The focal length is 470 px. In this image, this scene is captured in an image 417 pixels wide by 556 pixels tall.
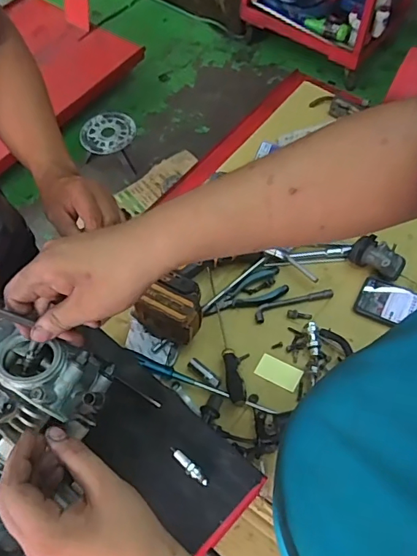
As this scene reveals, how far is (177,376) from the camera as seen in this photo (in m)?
0.77

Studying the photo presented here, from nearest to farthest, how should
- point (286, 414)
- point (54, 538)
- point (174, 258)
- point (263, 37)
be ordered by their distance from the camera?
point (54, 538)
point (174, 258)
point (286, 414)
point (263, 37)

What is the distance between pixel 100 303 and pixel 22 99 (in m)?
0.45

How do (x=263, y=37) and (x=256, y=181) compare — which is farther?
(x=263, y=37)

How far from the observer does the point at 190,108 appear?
2150mm

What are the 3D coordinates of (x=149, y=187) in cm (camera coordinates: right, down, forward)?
(-23.9, -33.3, 191.7)

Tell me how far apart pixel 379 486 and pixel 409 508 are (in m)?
0.03

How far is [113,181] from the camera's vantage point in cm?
199.3

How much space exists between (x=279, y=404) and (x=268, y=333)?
0.438 ft

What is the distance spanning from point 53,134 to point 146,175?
125.7 cm

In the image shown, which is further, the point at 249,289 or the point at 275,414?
the point at 249,289

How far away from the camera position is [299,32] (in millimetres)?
2221

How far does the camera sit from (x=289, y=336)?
2.701 feet

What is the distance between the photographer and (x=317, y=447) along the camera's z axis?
345 millimetres

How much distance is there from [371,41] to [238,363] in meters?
1.84

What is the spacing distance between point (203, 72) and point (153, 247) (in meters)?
2.07

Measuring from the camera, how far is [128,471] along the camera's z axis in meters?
0.57

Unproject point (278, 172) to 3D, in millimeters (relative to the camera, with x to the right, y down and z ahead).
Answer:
(53, -76, 379)

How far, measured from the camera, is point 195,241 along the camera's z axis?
378 mm

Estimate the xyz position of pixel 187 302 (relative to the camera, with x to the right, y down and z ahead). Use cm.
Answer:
(-3.5, 4.8, 75.8)

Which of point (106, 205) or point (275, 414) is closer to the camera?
point (106, 205)

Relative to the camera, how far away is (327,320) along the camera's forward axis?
840 millimetres

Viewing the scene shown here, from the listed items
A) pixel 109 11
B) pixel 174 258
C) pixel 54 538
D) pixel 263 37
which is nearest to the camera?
pixel 54 538
